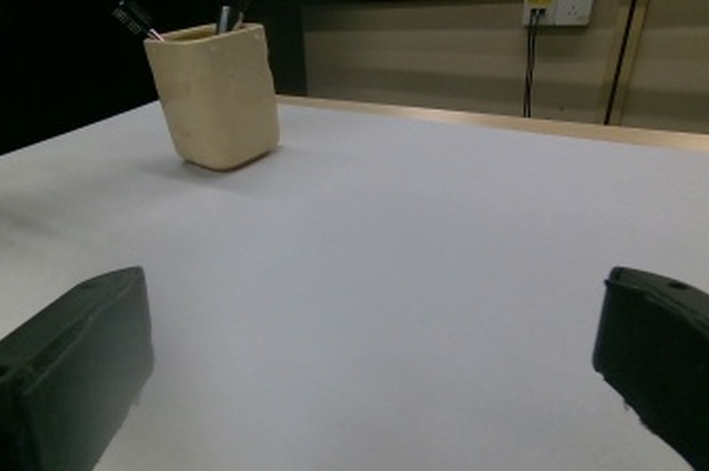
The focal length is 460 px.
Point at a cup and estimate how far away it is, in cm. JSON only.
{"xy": [213, 99], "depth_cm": 36.8}
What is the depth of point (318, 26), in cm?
161.4
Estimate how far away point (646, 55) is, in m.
1.194
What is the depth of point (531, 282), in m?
0.236
